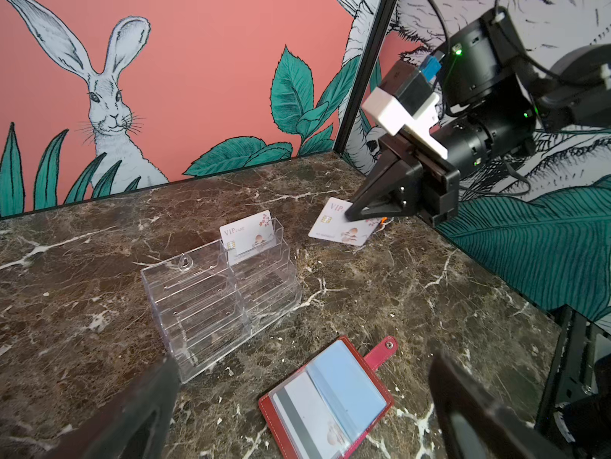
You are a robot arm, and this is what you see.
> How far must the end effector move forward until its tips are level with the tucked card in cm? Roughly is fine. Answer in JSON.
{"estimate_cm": 11}
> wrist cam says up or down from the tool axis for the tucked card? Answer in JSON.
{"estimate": "down"}
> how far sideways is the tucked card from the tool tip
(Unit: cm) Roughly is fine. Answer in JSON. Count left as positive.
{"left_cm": -1}
